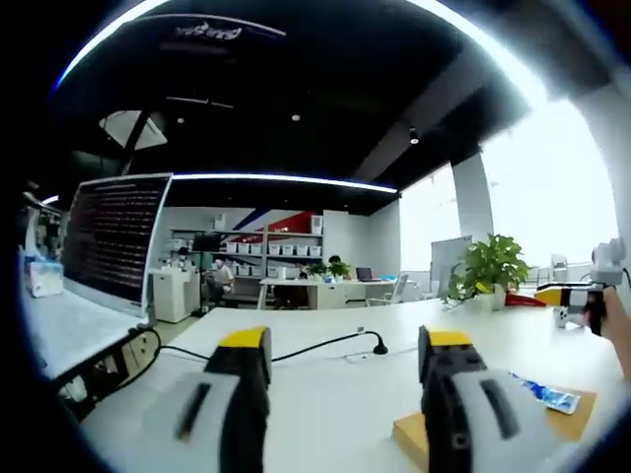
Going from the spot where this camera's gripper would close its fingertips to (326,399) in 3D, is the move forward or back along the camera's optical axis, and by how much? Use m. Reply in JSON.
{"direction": "forward", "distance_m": 0.134}

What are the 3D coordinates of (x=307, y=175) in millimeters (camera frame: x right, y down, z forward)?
(-613, -1318, 3960)

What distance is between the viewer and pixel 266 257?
4964mm

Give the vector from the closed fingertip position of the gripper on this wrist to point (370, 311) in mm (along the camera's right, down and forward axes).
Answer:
(162, 295, 857)

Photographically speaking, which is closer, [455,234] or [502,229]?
[502,229]

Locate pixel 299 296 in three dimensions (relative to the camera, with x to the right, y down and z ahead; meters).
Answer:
(-0.676, 0.942, 3.503)

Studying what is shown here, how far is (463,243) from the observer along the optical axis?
244.9 centimetres

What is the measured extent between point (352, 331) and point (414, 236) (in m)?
3.646

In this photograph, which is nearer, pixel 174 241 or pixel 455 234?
pixel 455 234

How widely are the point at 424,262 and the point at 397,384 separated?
11.898ft

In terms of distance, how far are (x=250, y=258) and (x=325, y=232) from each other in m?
2.079

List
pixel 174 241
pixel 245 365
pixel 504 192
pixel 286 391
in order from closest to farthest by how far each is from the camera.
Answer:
pixel 245 365, pixel 286 391, pixel 504 192, pixel 174 241

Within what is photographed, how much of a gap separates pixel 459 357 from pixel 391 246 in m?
4.783

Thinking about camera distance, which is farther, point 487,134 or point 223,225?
point 223,225

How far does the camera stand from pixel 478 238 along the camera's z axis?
2.403 meters

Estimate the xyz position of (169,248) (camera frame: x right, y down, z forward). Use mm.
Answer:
(-4226, 167, 3921)

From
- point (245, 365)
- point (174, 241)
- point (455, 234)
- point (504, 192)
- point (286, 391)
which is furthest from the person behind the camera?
point (174, 241)

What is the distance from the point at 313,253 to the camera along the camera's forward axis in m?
5.296

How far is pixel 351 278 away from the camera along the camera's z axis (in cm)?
375.0

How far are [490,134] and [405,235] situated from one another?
8.837 ft

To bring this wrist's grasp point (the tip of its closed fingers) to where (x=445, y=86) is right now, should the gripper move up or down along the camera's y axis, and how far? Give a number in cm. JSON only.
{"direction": "up", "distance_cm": 184.9}

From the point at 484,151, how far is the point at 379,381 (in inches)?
126.40

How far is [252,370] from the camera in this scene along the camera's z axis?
7.0 cm

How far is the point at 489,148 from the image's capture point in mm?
2131

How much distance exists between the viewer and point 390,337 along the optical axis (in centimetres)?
57.2

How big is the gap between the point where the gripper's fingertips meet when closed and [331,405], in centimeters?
22.7

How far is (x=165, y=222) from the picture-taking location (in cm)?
403.3
